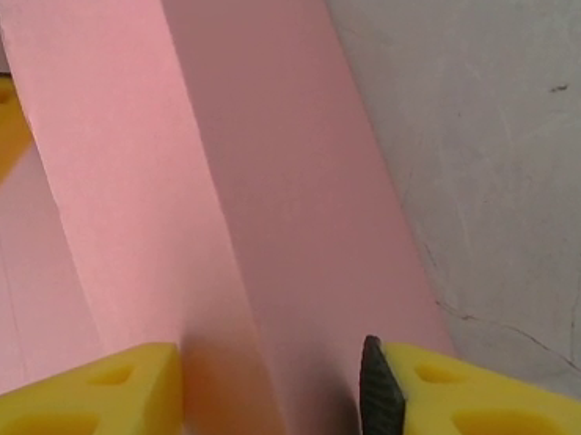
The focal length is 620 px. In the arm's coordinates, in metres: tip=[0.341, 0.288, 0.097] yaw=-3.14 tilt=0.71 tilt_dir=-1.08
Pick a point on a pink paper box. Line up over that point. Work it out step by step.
Pink paper box: at (233, 226)
Going straight down, the gripper lands at: (275, 376)
Offset right in the picture ≈ -0.005 m
Offset up in the picture ≈ 0.022 m
Picture right, in the arm's axes = (cos(yaw), sin(yaw)) = (cos(-3.14), sin(-3.14)) = (-1.000, -0.002)
Picture up, in the arm's axes = (-sin(yaw), cos(yaw)) = (0.002, -1.000)
Move = offset right × picture right + offset up × picture up = -0.005 × (-1.000, -0.002) + 0.022 × (0.002, -1.000) = (0.005, -0.022) m
New position = tip + move = (0.341, 0.288) + (0.005, -0.022) = (0.346, 0.266) m
Length of the move = √(0.005² + (-0.022)²) = 0.023 m
Lined up before the move (within 0.02 m)? 0.023 ≥ 0.02, so no
